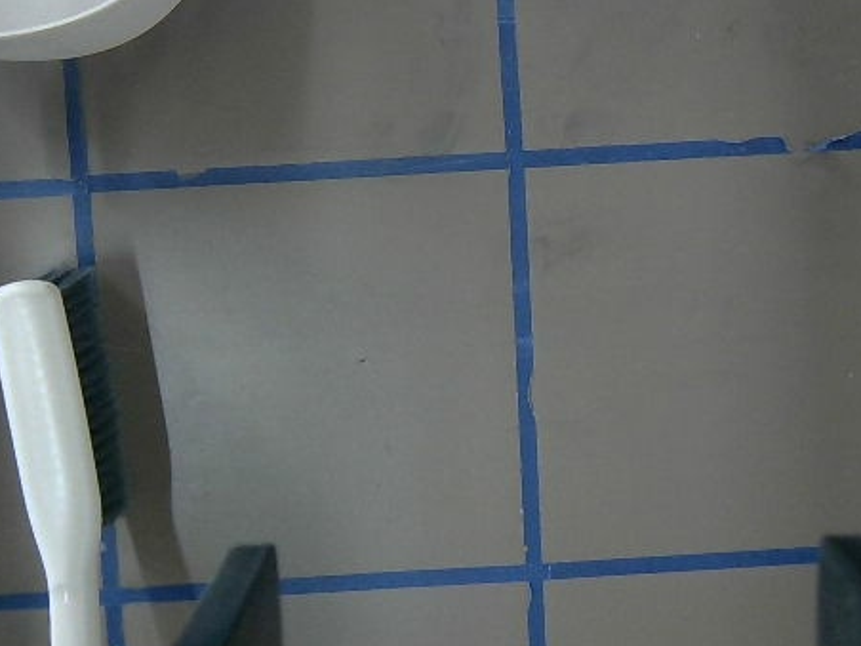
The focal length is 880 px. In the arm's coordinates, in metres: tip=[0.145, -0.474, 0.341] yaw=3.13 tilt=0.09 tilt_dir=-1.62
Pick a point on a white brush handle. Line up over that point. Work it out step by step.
White brush handle: pixel (44, 403)
Where the gripper would land: (500, 343)
Error right in the image ≈ -0.233 m
Error up in the image ≈ -0.020 m
Image right, in the arm's axes = (cos(yaw), sin(yaw)) = (cos(3.13), sin(3.13)) = (-1.000, 0.012)
Image up, in the arm's axes = (-sin(yaw), cos(yaw)) = (-0.012, -1.000)
Move = error right × image right + error up × image up = -0.233 × (-1.000, 0.012) + (-0.020) × (-0.012, -1.000) = (0.233, 0.017) m
Target = tip + move = (0.145, -0.474) + (0.233, 0.017) = (0.378, -0.457) m
Distance to move = √(0.233² + 0.017²) = 0.234 m
Lined up before the move (within 0.02 m)? 0.234 ≥ 0.02, so no
